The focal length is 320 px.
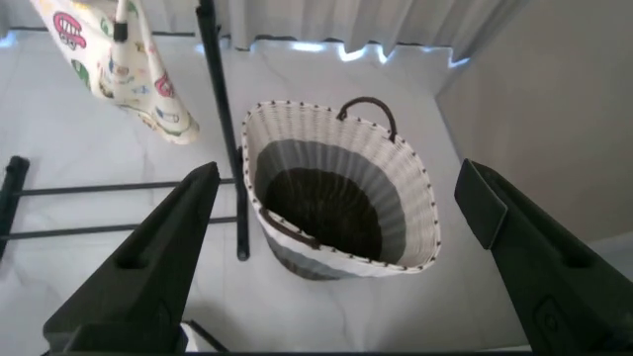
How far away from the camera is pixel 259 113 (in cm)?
77.9

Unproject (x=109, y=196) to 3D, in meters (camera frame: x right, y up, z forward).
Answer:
(-0.662, -0.059, 1.040)

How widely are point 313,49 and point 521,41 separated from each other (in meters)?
0.787

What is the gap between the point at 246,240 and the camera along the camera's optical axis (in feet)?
3.382

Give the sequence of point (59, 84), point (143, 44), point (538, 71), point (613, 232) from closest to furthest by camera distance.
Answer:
point (143, 44) → point (613, 232) → point (538, 71) → point (59, 84)

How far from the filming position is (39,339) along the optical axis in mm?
848

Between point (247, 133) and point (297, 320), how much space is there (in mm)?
585

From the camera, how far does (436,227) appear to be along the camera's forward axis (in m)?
0.690

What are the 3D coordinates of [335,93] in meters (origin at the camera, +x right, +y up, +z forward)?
(0.091, 0.352, 1.346)

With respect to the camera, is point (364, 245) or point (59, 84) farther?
point (59, 84)

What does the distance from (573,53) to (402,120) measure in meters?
0.584

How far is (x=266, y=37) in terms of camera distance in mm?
1390

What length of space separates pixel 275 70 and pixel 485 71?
31.84 inches

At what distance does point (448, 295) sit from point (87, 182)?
49.11 inches

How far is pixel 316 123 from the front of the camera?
81.5 centimetres

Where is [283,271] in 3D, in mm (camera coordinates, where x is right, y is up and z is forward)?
(-96, -294, 1019)

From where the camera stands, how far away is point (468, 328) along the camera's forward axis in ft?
3.397

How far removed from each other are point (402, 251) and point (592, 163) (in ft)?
1.910

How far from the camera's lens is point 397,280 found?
106.2 centimetres

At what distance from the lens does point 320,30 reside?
1.394 metres

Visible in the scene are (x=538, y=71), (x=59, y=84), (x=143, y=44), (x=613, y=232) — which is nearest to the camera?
(x=143, y=44)

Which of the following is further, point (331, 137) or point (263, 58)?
point (263, 58)
